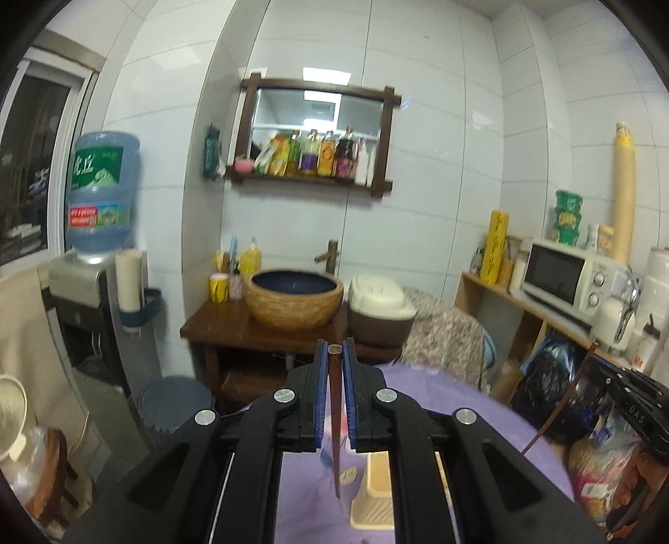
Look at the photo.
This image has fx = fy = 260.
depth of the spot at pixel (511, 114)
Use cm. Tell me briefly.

Approximately 100.4 cm.

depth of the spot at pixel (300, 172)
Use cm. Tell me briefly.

Approximately 103.7 cm.

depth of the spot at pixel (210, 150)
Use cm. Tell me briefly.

Approximately 77.9 cm.

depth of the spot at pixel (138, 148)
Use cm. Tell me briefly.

Approximately 58.7 cm.

